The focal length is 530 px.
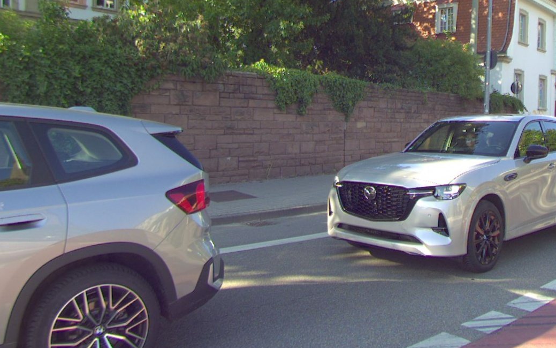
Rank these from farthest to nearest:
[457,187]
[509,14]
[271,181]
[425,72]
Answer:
[509,14] > [425,72] > [271,181] > [457,187]

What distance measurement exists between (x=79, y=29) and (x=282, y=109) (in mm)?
4783

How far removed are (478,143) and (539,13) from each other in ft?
79.4

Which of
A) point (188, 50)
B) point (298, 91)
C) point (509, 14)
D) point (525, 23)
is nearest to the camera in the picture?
point (188, 50)

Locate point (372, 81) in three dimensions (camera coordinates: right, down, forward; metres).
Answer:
(2.78, -2.58, 15.17)

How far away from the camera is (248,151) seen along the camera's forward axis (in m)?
12.2

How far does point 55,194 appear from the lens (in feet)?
10.1

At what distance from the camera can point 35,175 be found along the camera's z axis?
3.08 metres

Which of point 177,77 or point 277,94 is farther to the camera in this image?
point 277,94

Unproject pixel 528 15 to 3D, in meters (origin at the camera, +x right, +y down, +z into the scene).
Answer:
(13.25, -7.98, 26.26)

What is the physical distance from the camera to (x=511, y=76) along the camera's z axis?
25.0 metres

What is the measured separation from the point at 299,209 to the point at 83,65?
179 inches

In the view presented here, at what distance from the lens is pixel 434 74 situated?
64.8ft

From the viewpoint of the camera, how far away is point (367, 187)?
5662mm

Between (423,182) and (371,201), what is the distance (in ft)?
2.13

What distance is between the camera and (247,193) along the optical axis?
10.4m

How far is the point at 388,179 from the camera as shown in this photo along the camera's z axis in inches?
213

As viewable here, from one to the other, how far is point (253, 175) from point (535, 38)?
21.9 metres

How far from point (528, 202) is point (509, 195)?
470 mm

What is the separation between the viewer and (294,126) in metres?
13.0

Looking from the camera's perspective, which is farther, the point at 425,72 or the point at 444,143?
the point at 425,72

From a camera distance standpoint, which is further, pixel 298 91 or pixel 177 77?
pixel 298 91

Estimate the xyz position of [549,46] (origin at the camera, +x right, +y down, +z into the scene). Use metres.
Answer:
(15.75, -7.01, 28.86)
